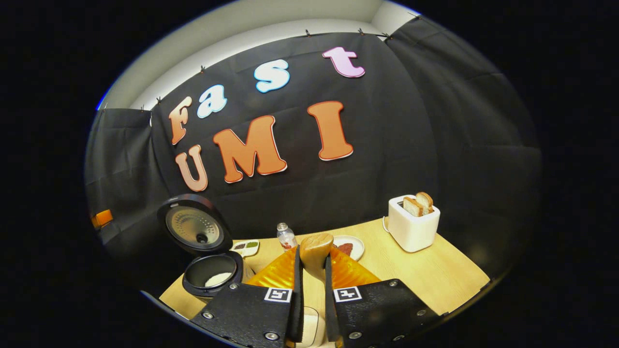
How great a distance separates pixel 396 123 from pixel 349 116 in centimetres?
24.1

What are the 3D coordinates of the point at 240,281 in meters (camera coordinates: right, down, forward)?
(-0.183, 0.305, 0.281)

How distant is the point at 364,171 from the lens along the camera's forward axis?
0.70 m

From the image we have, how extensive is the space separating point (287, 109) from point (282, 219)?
62.1 cm

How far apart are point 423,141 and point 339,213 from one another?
0.63 m

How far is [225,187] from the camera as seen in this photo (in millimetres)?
766

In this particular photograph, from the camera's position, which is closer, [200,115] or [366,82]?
[366,82]

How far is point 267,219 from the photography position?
2.580 ft

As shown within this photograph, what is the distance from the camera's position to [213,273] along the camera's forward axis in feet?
1.20

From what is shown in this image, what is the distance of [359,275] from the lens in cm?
8.2

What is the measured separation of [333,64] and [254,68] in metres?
0.43

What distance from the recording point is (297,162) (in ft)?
2.33

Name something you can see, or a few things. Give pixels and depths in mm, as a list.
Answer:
- divided dish (246, 247): 678 mm
- small bottle (286, 236): 510 mm
- wooden spoon (315, 247): 112 mm
- cooker (209, 272): 354 mm
- white toaster (413, 227): 357 mm
- plate (356, 247): 518 mm

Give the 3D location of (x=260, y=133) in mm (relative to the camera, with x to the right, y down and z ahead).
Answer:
(-239, -238, 685)

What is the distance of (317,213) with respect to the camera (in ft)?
2.49

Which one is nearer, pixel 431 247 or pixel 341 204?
pixel 431 247

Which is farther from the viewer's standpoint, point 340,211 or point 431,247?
point 340,211

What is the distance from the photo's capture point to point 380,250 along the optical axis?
463 mm
